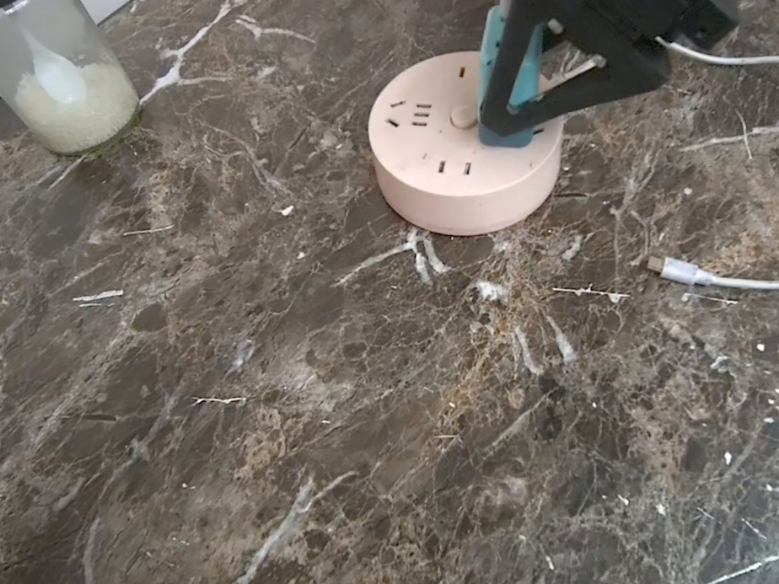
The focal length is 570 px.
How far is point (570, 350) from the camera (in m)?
0.25
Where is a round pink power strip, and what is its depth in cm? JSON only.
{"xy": [461, 186], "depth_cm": 27.0}
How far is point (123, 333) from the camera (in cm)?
28.1
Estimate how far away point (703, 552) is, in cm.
20.9
